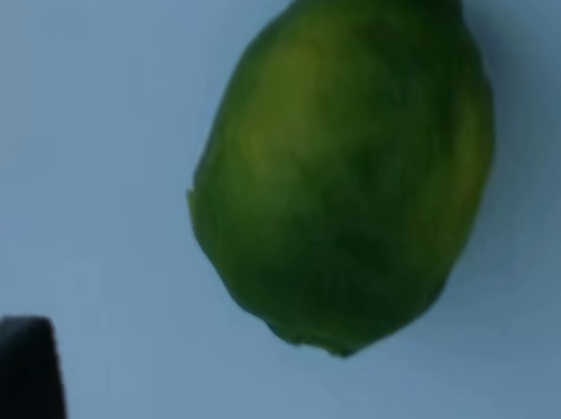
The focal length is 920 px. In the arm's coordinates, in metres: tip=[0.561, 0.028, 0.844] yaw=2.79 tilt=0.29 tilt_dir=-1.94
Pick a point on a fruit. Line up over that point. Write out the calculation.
Fruit: at (343, 168)
Where the gripper would land: (413, 241)
Offset right in the picture ≈ -0.014 m
Offset up in the picture ≈ 0.015 m
Picture right, in the arm's axes = (cos(yaw), sin(yaw)) = (cos(2.79), sin(2.79)) = (-0.939, 0.344)
Picture up, in the arm's axes = (-sin(yaw), cos(yaw)) = (-0.344, -0.939)
Move = offset right × picture right + offset up × picture up = -0.014 × (-0.939, 0.344) + 0.015 × (-0.344, -0.939) = (0.008, -0.019) m
New position = tip + move = (0.561, 0.028) + (0.008, -0.019) = (0.569, 0.009) m
Length of the move = √(0.008² + (-0.019)²) = 0.021 m
Lined up before moving (within 0.02 m)? 0.021 ≥ 0.02, so no
